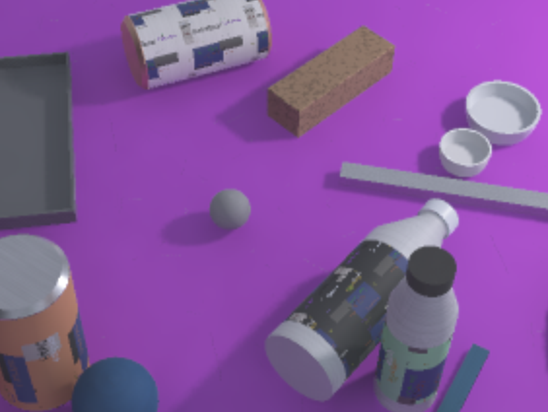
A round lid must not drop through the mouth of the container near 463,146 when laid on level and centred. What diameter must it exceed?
0.04 m

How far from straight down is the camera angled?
40 deg

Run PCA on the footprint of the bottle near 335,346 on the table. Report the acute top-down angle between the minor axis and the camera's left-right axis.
38 deg

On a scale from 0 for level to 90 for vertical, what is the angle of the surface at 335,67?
0 deg

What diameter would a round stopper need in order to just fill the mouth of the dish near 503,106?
0.06 m

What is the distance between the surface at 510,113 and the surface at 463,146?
0.06 m

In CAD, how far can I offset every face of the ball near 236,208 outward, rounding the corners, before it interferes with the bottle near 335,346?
0.09 m

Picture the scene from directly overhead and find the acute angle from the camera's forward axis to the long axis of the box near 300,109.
44 deg

